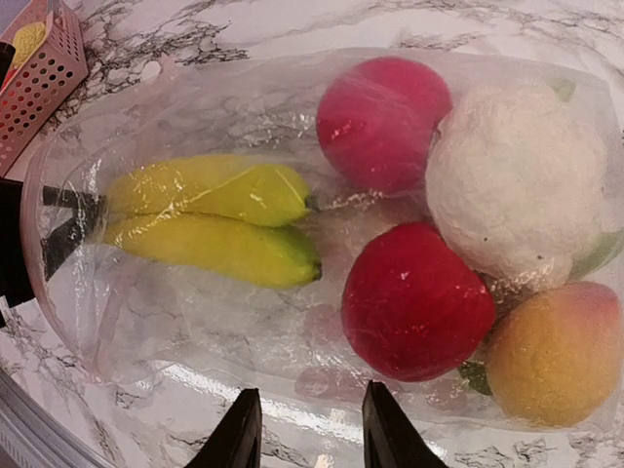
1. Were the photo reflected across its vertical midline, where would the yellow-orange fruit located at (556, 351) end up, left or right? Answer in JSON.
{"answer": "left"}
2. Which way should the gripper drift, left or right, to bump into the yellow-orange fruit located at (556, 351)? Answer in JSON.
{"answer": "right"}
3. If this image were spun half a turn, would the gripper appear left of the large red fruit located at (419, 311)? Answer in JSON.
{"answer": "no"}
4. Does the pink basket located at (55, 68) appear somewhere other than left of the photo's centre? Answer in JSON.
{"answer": "no"}
